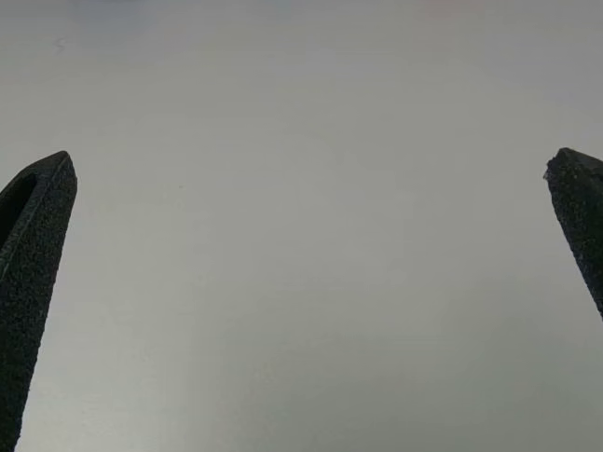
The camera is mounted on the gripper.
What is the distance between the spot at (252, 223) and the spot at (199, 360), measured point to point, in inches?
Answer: 3.1 in
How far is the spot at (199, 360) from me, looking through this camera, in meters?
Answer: 0.245 m
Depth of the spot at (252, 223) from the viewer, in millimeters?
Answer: 300 mm
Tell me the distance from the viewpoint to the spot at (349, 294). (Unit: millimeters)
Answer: 269 mm
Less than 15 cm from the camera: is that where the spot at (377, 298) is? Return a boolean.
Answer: false
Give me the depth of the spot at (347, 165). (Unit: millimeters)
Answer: 332 mm
